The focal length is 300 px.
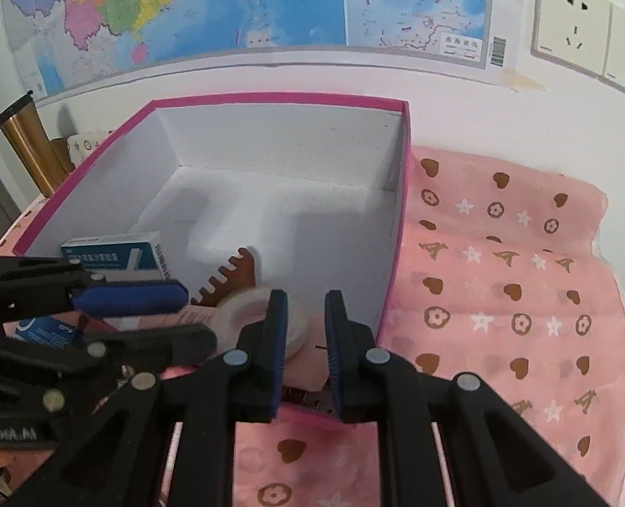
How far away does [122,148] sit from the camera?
0.27 m

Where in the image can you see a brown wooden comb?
[231,276]

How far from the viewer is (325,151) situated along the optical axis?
11.45 inches

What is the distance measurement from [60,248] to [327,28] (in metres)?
0.33

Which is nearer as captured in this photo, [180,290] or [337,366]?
[337,366]

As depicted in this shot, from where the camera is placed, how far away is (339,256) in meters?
0.26

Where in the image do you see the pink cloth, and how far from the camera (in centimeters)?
[511, 289], 22.7 centimeters

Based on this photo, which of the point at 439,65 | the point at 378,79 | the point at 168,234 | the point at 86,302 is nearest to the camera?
the point at 86,302

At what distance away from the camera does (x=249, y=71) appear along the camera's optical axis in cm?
27.8

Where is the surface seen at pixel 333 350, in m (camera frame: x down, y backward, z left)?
(0.030, -0.088, -0.007)

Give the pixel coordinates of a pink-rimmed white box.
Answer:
(391, 230)

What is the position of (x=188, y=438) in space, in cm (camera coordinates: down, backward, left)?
(4.1, -5.2, 2.6)

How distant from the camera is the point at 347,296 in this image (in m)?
0.24

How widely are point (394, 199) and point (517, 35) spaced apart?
21.2 cm

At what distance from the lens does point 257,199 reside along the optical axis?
318 mm

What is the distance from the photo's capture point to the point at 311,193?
1.033ft

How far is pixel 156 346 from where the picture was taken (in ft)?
0.32

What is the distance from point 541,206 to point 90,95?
0.68 meters

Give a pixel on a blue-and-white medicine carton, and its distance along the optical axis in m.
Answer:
(116, 253), 0.213 m

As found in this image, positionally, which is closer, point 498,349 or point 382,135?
point 498,349

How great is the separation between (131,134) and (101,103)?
0.21 meters
